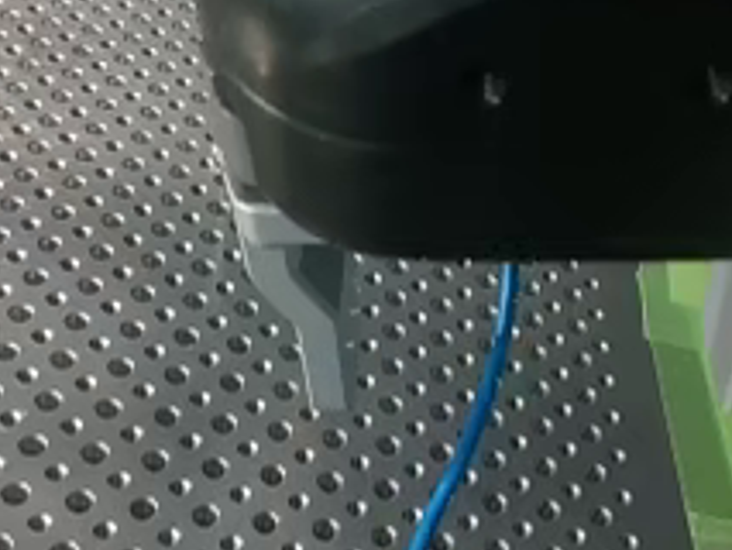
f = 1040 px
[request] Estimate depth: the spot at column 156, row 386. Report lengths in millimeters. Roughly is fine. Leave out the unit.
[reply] 386
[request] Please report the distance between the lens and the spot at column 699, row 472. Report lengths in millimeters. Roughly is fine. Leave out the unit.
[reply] 395
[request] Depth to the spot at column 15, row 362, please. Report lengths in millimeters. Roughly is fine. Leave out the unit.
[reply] 385
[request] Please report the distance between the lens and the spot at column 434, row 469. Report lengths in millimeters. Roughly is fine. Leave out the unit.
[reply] 376
